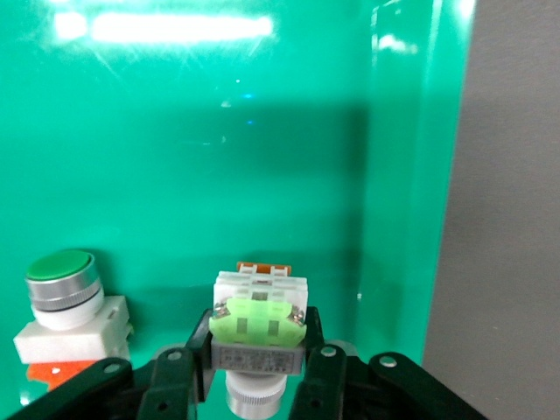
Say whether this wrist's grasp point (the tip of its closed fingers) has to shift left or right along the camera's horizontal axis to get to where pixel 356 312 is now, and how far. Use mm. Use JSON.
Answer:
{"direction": "right", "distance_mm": 51}

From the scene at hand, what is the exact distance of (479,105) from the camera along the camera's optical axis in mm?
151

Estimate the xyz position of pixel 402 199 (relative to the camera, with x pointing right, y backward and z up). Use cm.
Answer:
(4.9, -13.9, 0.6)

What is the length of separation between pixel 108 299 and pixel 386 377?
0.446ft

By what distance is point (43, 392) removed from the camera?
196 mm

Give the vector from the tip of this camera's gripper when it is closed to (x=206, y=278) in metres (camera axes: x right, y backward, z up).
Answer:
(-0.029, -0.009, 0.029)

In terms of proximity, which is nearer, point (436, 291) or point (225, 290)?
point (225, 290)

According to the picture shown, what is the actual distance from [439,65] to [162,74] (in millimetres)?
106

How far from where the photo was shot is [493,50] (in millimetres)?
142

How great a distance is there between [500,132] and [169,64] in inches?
5.91

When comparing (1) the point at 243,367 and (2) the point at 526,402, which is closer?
(1) the point at 243,367

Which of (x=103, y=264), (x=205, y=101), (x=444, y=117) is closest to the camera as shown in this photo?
(x=444, y=117)

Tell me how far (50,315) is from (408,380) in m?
0.144

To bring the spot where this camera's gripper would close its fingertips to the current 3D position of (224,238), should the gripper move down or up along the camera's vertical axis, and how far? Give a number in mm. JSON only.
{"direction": "up", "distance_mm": 50}

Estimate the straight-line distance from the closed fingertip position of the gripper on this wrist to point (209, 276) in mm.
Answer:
42

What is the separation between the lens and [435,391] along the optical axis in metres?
0.096

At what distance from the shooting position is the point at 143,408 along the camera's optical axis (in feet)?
0.281

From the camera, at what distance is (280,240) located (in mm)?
168

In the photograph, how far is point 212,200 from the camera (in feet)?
0.520

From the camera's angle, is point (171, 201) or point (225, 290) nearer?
point (225, 290)

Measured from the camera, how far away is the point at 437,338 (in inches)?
7.87

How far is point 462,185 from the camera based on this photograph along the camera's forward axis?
164 millimetres

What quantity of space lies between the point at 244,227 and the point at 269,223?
0.012m

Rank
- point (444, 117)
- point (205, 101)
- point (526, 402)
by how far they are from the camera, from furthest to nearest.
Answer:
point (526, 402), point (205, 101), point (444, 117)

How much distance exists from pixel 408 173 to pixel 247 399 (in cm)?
11.2

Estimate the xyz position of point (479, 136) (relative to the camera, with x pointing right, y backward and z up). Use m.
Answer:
(0.091, -0.156, 0.036)

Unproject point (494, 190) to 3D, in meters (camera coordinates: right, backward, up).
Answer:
(0.105, -0.166, 0.012)
